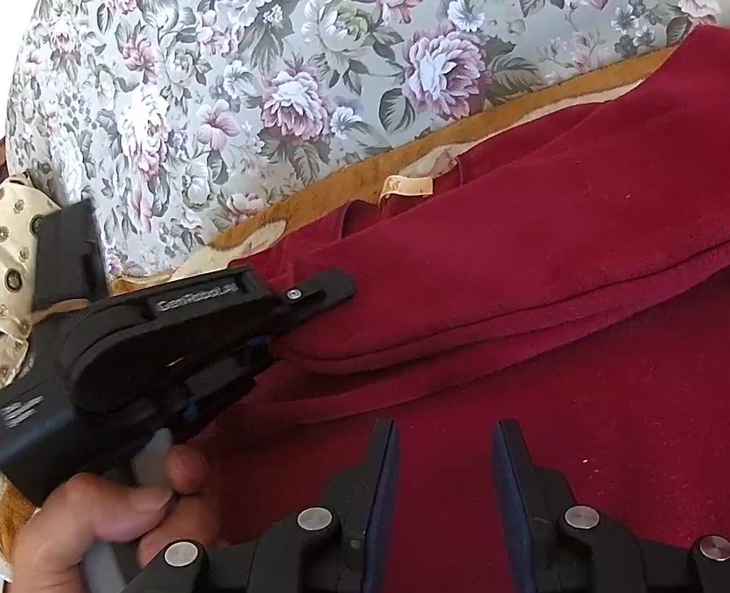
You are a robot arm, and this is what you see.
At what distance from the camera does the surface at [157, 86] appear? Roughly 48.9 cm
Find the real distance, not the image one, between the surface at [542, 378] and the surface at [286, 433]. Roughly 12.0 cm
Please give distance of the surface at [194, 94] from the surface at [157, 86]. Roughly 7.6 cm
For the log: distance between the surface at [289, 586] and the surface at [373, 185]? Roughly 35.6 cm
